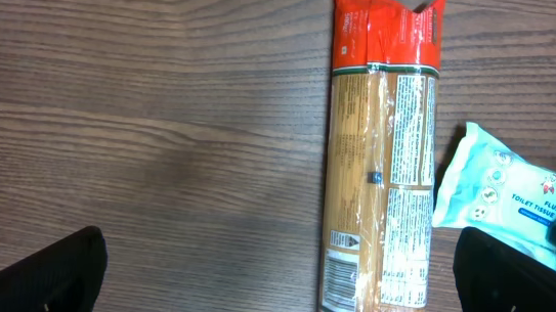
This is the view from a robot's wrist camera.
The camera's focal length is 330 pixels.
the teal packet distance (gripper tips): 23.6 cm.
